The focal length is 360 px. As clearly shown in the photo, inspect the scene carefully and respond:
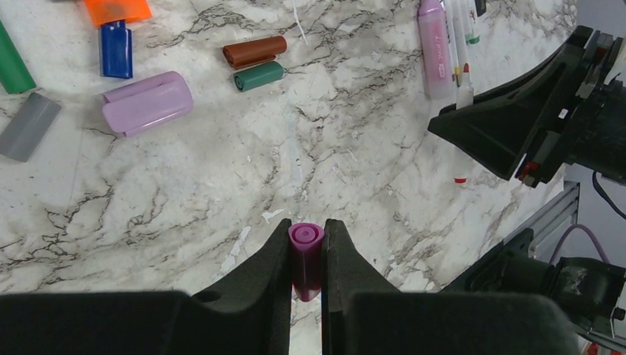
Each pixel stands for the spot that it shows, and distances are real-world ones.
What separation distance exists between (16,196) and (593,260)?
56.2 centimetres

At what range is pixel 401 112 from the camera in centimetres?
33.2

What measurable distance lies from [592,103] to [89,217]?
28.7cm

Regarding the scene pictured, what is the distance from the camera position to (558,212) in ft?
2.097

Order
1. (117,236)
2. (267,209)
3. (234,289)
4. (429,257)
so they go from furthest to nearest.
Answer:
(429,257) > (267,209) > (117,236) > (234,289)

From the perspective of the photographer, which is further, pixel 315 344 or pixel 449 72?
pixel 449 72

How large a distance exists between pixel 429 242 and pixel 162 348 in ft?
1.290

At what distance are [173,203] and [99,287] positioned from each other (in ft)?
0.191

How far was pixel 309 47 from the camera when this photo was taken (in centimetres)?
25.9

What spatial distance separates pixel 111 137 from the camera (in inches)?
7.55

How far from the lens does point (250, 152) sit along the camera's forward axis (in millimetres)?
243

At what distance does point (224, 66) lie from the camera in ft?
0.731

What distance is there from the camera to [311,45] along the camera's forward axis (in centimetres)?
26.0

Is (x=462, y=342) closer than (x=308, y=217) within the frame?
Yes

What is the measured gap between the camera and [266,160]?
0.251 metres

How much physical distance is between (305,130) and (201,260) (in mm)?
115

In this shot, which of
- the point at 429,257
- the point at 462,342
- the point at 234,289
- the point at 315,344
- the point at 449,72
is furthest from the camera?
the point at 429,257

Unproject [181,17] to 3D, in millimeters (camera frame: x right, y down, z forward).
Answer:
(-73, -89, 204)

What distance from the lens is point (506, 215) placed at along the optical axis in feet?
1.681

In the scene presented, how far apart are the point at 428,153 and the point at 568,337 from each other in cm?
35.4

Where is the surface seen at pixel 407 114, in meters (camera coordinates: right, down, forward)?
(0.089, -0.059, 0.338)

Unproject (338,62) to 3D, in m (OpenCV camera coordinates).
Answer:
(0.020, -0.088, 0.277)

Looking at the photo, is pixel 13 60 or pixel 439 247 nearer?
pixel 13 60
